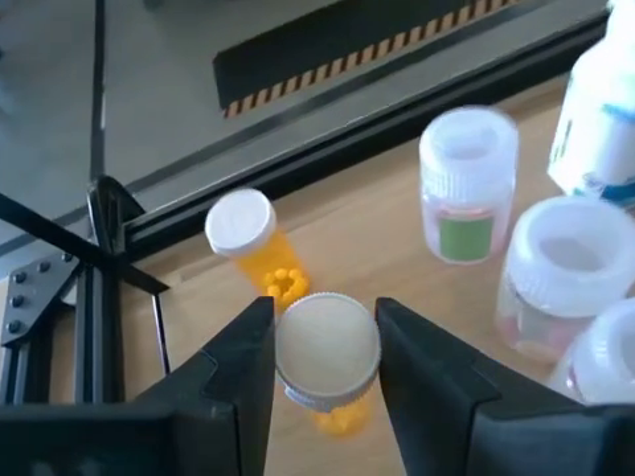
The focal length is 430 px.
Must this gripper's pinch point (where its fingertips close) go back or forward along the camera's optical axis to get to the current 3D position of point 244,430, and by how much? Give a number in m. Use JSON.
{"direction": "back", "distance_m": 0.042}

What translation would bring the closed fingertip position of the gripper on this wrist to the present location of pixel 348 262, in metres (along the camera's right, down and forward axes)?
(0.012, -0.008, 0.096)

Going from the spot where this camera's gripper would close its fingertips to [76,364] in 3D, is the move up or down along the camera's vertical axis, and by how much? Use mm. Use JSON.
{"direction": "down", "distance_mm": 53}

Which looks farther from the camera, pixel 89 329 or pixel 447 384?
pixel 89 329

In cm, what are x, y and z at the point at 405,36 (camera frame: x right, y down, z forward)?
(33.8, -78.4, 169.2)

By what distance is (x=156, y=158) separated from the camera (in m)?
1.701

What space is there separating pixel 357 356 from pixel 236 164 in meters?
1.511

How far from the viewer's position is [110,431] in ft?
0.111

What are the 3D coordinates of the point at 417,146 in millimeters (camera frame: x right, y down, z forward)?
(64, -60, 284)

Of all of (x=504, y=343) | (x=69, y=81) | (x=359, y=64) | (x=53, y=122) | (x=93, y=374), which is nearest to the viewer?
(x=504, y=343)

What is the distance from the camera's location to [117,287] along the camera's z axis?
27.5cm

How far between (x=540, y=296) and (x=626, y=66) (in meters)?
0.081

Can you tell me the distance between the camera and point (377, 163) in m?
0.285

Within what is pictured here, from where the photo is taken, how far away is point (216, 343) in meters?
0.078

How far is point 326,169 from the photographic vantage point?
0.286m

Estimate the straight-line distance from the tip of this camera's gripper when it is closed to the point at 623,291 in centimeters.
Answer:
7.6

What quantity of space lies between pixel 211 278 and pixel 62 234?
0.074m

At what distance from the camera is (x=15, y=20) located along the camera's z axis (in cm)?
297.6

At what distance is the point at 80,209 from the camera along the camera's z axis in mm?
1642

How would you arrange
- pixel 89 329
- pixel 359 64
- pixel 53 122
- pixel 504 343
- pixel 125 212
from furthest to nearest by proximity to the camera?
pixel 53 122 > pixel 359 64 > pixel 125 212 > pixel 89 329 > pixel 504 343

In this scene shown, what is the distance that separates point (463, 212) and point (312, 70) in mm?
1710

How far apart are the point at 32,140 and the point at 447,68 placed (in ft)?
6.458

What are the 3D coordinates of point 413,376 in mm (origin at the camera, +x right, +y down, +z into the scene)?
(18, 26, 81)

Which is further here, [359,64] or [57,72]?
[57,72]

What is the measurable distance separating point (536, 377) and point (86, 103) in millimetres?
2423

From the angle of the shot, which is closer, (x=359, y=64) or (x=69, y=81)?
(x=359, y=64)

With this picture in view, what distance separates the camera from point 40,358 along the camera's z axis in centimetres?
26.0
